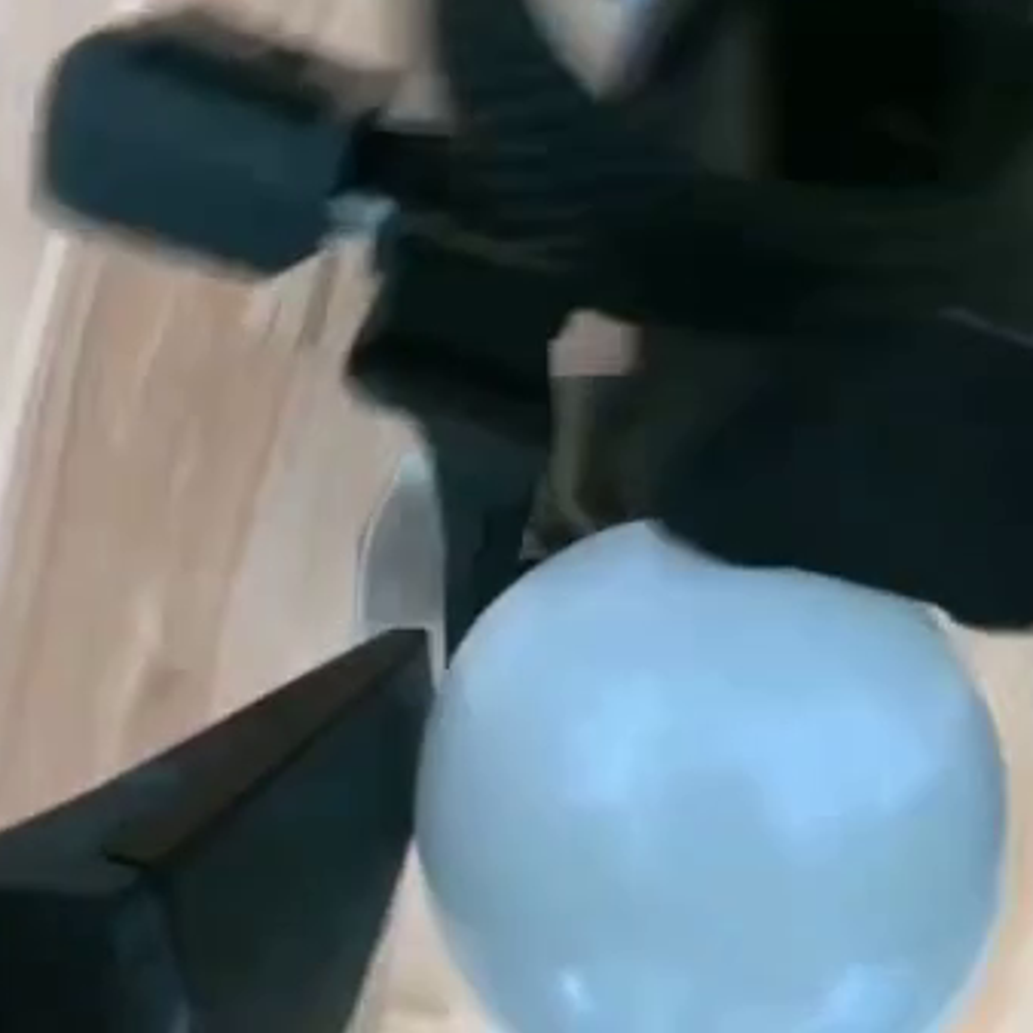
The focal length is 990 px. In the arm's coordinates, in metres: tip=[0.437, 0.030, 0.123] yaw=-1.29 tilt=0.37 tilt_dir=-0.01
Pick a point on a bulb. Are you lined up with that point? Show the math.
Bulb: pixel (716, 771)
Where the gripper would land: (751, 661)
Offset right in the image ~ -0.008 m
Offset up in the image ~ -0.005 m
Image right, in the arm's axes = (cos(yaw), sin(yaw)) = (cos(-1.29), sin(-1.29)) = (0.277, -0.961)
Image up, in the arm's axes = (-sin(yaw), cos(yaw)) = (0.961, 0.277)
Move = offset right * image right + offset up * image up = -0.008 * (0.277, -0.961) + (-0.005) * (0.961, 0.277) = (-0.007, 0.006) m
Goal = tip + move = (0.437, 0.030) + (-0.007, 0.006) = (0.430, 0.036) m
Length of the move = sqrt((-0.007)**2 + 0.006**2) = 0.009 m
Lined up (within 0.02 m)? 0.009 < 0.02, so yes
